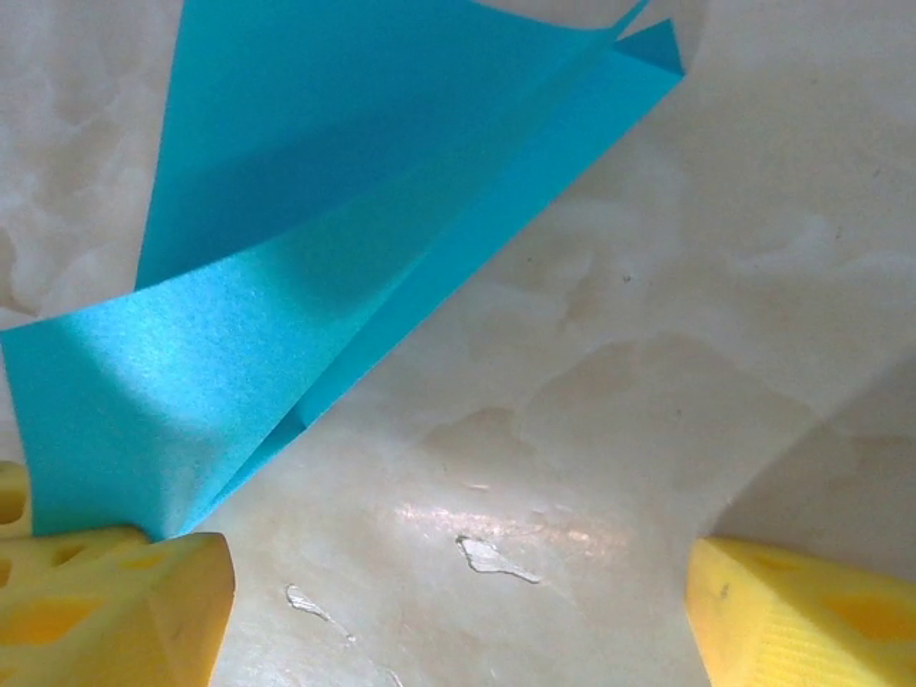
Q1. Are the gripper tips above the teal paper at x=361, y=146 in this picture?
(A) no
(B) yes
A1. A

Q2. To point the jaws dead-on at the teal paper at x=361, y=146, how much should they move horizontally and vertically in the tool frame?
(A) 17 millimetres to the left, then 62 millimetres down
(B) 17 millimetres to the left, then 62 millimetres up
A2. B

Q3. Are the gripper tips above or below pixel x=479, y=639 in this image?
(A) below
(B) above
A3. B

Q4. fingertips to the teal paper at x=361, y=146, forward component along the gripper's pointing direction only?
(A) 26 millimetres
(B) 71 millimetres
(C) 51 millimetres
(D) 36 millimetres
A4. D

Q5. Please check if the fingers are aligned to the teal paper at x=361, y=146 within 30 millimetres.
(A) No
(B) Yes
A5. A

